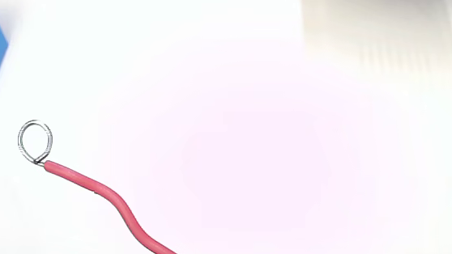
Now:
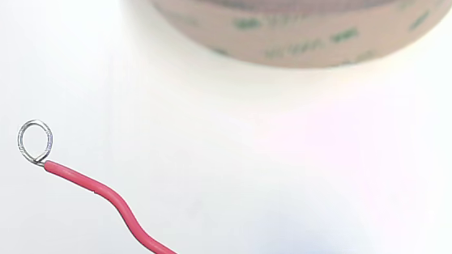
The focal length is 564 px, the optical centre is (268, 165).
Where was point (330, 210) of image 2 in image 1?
[13, 10]
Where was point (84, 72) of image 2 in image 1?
out of view
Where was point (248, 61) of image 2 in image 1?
out of view
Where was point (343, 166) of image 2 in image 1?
out of view
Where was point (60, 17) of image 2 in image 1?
out of view
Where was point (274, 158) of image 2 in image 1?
out of view
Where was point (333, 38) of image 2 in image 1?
out of view
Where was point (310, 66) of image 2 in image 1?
out of view
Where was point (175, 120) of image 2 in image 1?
out of view
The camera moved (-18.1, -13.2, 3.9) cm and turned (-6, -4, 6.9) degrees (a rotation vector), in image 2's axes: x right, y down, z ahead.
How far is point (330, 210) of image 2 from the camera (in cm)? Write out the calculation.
Same point in image 1: (13, 10)
Lens distortion: too large to triangulate
Estimated depth: about 26.3 cm
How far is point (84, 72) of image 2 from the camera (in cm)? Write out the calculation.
Same point in image 1: out of view, so can't triangulate
Estimated depth: about 29.8 cm
